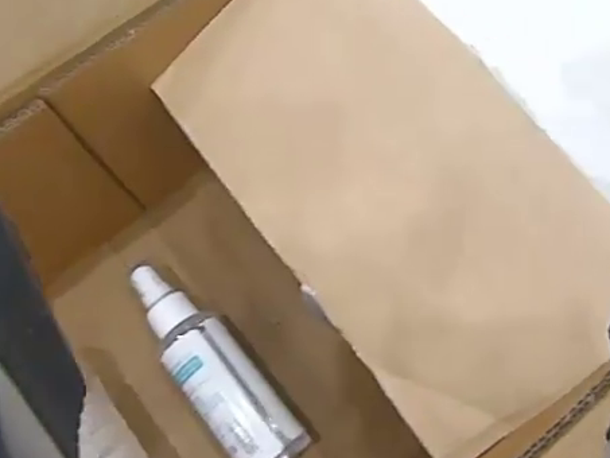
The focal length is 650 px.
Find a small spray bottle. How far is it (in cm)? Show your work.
Location: (217, 385)
Edge pixels: (180, 390), (239, 345)
Span in the image = √((239 − 180)² + (390 − 345)²) = 74 px
Actual span ≈ 4.0 cm
Distance from the camera = focal length × actual span ÷ span in the image = 650 × 4.0 ÷ 74 = 35.1 cm
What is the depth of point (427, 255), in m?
0.269
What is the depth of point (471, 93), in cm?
27.0
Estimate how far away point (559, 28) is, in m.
0.463
